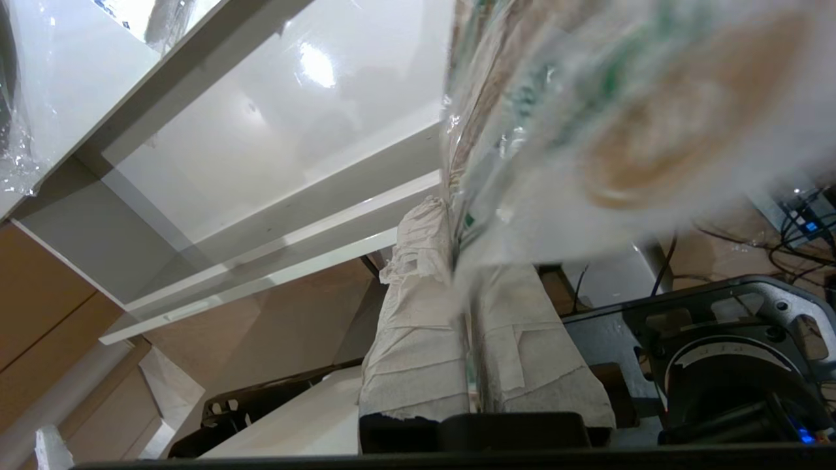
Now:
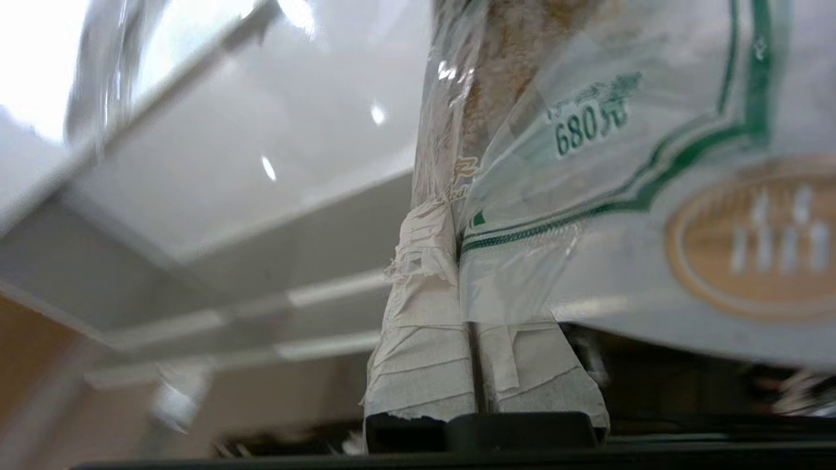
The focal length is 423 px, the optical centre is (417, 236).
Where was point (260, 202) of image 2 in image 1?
[269, 181]
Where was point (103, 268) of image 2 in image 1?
[129, 245]
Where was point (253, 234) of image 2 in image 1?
[261, 214]
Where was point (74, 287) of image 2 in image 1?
[103, 257]
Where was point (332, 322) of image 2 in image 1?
[316, 247]
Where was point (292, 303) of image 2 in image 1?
[287, 245]
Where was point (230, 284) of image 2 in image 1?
[237, 245]
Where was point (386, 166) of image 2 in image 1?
[372, 142]
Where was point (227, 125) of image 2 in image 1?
[248, 109]
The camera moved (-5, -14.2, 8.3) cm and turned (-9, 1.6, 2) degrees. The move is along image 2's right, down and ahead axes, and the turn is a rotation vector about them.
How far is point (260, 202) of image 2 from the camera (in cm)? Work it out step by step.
In image 1: (269, 181)
Lens distortion: small
Corrected for the turn = (269, 181) rotated by (9, -1.6, -2) degrees = (247, 116)
Shift in y = 116 - 202 = -86 px
Pixels from centre = 116 - 236 = -120 px
Depth = (focal length * move down - pixels from centre * move ahead) / shift = (423 * (-14.2) - (-120) * 8.3) / (-86) = (-6006.6 - (-996)) / (-86) = -5010.6 / (-86) = 58.3 cm
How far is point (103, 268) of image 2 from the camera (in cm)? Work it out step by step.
In image 1: (129, 245)
Lens distortion: small
Corrected for the turn = (129, 245) rotated by (9, -1.6, -2) degrees = (109, 188)
Shift in y = 188 - 268 = -80 px
Pixels from centre = 188 - 236 = -48 px
Depth = (focal length * move down - pixels from centre * move ahead) / shift = (423 * (-14.2) - (-48) * 8.3) / (-80) = (-6006.6 - (-398.4)) / (-80) = -5608.2 / (-80) = 70.1 cm
